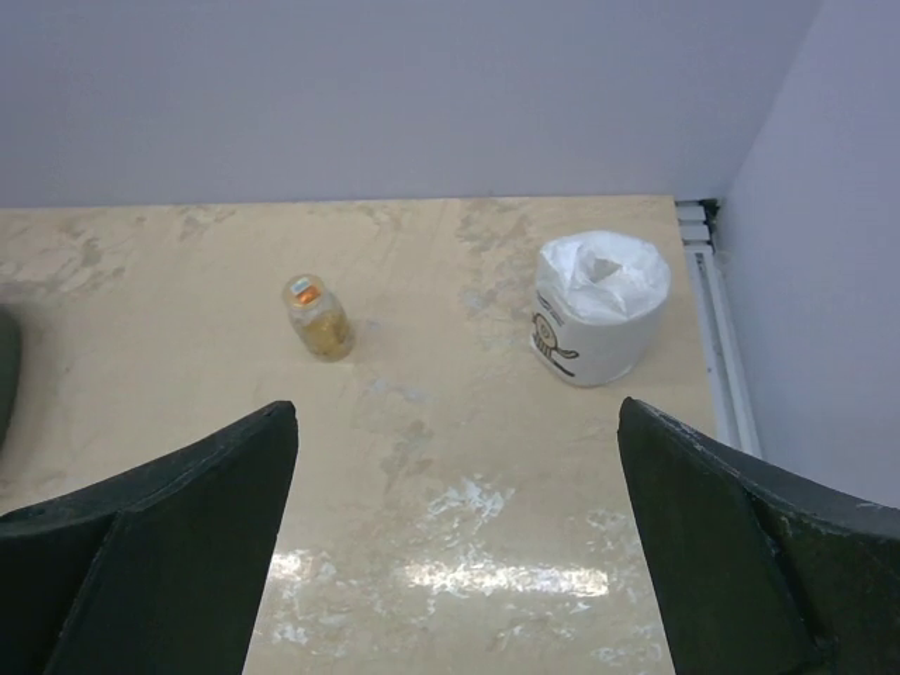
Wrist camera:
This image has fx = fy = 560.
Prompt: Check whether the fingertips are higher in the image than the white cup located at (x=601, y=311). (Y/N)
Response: N

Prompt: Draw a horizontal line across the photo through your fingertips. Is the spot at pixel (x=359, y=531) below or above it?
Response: below

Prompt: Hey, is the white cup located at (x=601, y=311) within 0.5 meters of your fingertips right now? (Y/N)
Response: Y

